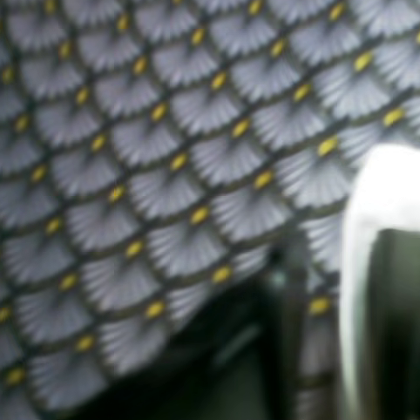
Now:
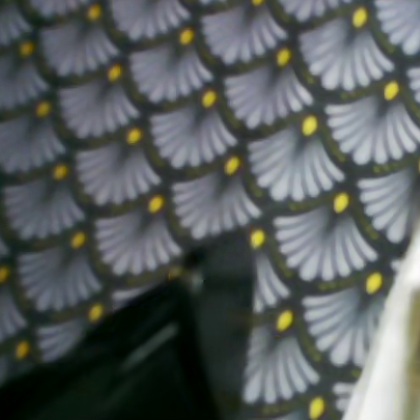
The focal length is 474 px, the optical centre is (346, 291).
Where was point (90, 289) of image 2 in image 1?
[96, 389]
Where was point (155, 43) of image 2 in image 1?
[151, 167]
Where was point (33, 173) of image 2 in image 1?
[44, 283]
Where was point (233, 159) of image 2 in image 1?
[221, 269]
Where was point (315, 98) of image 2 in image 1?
[291, 215]
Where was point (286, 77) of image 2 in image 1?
[264, 198]
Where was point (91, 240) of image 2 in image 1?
[97, 343]
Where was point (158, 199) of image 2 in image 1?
[156, 305]
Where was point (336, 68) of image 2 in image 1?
[308, 188]
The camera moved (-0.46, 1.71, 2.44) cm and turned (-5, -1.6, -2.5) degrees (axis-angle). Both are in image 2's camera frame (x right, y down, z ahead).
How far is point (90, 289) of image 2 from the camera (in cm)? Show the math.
In image 1: (96, 389)
Lens distortion: small
Without the rotation = (96, 389) rotated by (5, 1.6, 2.5) degrees = (113, 335)
Parallax in y = 335 − 289 = 46 px
Pixels from centre = 335 − 291 = 44 px
Depth = (focal length × move down − pixels from centre × move ahead) ÷ parallax = (474 × 1.71 − 44 × 2.44) ÷ 46 = (810.54 − 107.36) ÷ 46 = 703.18 ÷ 46 = 15.3 cm
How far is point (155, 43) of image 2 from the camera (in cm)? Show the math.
In image 1: (151, 167)
Lens distortion: small
Without the rotation = (151, 167) rotated by (5, 1.6, 2.5) degrees = (168, 115)
Parallax in y = 115 − 43 = 72 px
Pixels from centre = 115 − 291 = -176 px
Depth = (focal length × move down − pixels from centre × move ahead) ÷ parallax = (474 × 1.71 − (-176) × 2.44) ÷ 72 = (810.54 − (-429.44)) ÷ 72 = 1239.98 ÷ 72 = 17.2 cm
